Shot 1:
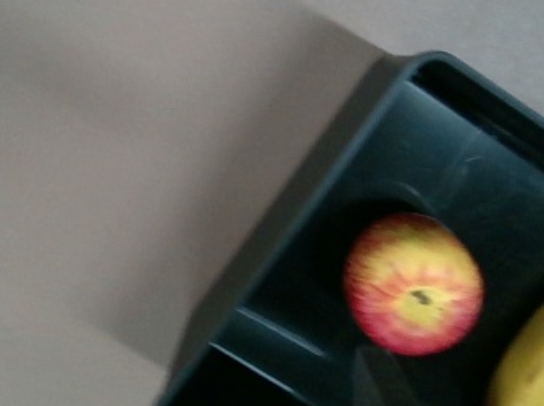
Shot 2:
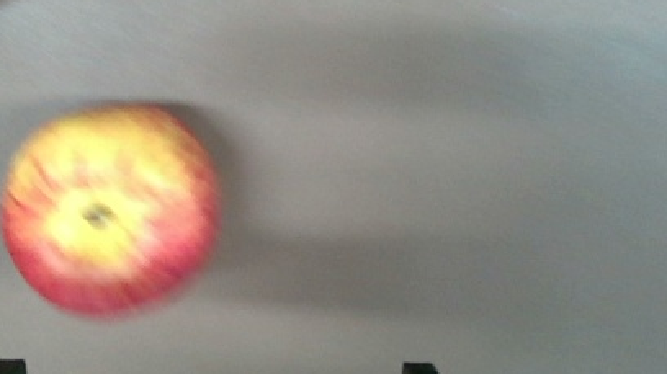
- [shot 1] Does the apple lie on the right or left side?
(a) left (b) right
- b
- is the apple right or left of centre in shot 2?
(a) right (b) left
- b
